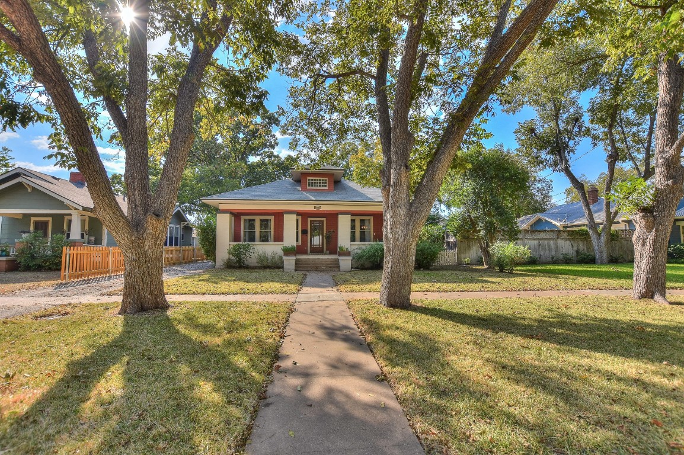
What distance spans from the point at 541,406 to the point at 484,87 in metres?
5.07

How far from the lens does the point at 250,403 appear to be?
8.61 ft

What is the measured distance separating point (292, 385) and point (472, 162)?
13.8m

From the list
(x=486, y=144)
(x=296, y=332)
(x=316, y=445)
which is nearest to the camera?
(x=316, y=445)

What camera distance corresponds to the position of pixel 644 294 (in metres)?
7.07

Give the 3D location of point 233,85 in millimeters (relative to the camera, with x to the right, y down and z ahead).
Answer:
(-2550, -3360, 6848)

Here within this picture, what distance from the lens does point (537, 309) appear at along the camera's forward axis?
622cm

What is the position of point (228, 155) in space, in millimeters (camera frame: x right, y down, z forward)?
(-10269, -6515, 26281)

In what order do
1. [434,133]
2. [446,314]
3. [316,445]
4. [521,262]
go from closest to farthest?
1. [316,445]
2. [446,314]
3. [434,133]
4. [521,262]

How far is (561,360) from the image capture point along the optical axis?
354 centimetres

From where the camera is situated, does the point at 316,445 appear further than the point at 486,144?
No

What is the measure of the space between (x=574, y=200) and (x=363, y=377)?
52367 mm

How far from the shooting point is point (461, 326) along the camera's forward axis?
493 centimetres

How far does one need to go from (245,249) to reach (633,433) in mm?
14487

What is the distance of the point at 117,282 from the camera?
33.3 ft

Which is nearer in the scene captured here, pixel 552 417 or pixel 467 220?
pixel 552 417

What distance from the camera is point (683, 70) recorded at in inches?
270

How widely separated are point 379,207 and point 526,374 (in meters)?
13.0

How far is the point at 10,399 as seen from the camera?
2.70 m

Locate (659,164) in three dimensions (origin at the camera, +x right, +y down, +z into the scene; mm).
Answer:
(7674, -1526, 7023)

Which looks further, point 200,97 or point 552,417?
point 200,97

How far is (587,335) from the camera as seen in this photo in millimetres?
4523

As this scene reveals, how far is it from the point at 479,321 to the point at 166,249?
16688 mm
